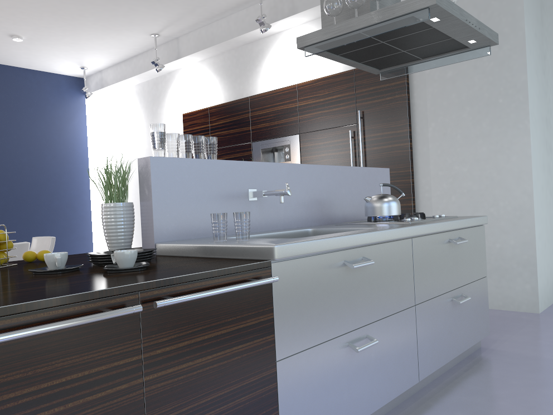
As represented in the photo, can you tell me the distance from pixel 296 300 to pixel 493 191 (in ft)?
10.9

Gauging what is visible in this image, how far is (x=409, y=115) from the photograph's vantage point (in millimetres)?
5001

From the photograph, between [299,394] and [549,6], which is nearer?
[299,394]

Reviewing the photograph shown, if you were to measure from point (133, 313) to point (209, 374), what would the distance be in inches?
13.6

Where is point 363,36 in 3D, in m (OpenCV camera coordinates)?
(0.49, -0.97, 2.81)

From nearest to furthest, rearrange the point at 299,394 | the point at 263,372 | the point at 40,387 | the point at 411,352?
1. the point at 40,387
2. the point at 263,372
3. the point at 299,394
4. the point at 411,352

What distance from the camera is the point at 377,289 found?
7.54 feet

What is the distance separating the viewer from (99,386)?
49.5 inches

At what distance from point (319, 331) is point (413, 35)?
198 centimetres

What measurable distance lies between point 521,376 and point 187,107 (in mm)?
5837

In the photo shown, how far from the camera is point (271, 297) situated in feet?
5.76

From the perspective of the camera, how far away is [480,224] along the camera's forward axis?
3.28 metres

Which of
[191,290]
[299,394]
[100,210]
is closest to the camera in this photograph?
[191,290]

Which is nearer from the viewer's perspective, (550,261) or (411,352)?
(411,352)

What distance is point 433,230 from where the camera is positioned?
2.72 metres

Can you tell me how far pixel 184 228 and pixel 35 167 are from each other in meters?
6.76

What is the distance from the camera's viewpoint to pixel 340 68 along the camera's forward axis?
5.56m

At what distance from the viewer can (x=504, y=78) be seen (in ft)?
14.5

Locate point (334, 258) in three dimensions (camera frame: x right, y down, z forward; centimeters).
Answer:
(24, 21, 205)

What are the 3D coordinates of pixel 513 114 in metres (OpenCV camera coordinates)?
(2.10, -0.82, 4.38)

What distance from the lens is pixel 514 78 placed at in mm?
4362

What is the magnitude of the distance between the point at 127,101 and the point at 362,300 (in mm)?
7227

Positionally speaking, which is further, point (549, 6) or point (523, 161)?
point (549, 6)
